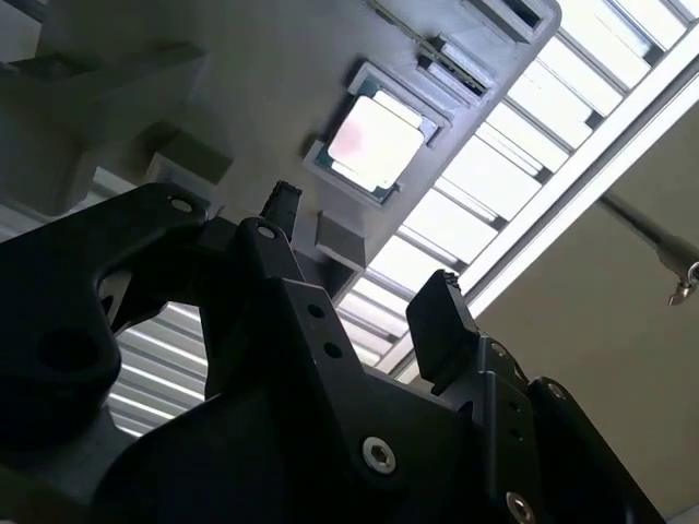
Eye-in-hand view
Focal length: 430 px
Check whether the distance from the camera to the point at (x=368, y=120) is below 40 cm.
Yep

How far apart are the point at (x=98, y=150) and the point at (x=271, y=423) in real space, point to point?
About 9.4 cm

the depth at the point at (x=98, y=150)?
About 11.8 cm

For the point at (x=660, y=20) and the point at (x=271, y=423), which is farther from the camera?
The point at (x=660, y=20)

